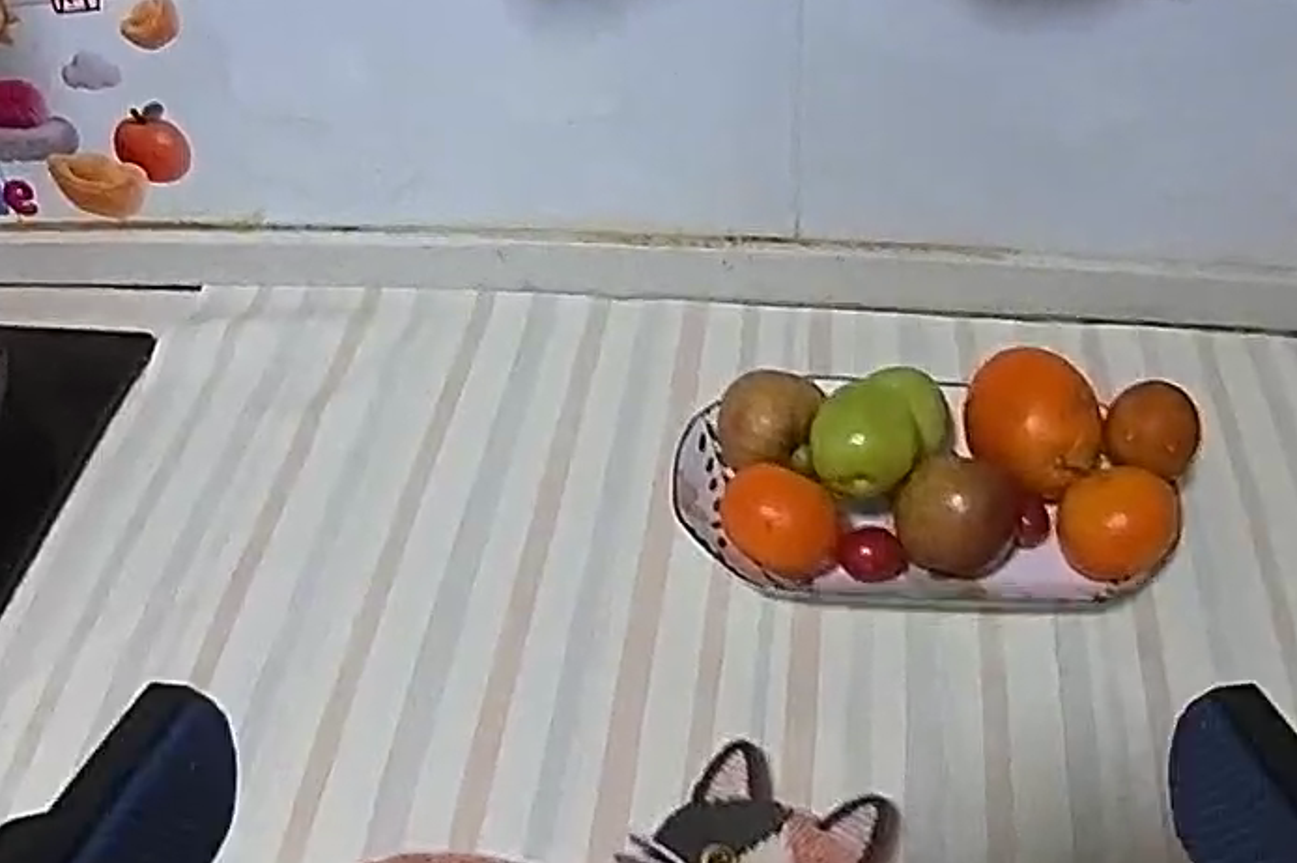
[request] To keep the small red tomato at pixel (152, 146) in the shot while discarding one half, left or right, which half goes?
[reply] Right
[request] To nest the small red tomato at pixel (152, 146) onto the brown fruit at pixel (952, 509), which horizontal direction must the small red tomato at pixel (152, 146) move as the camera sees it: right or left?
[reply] Right
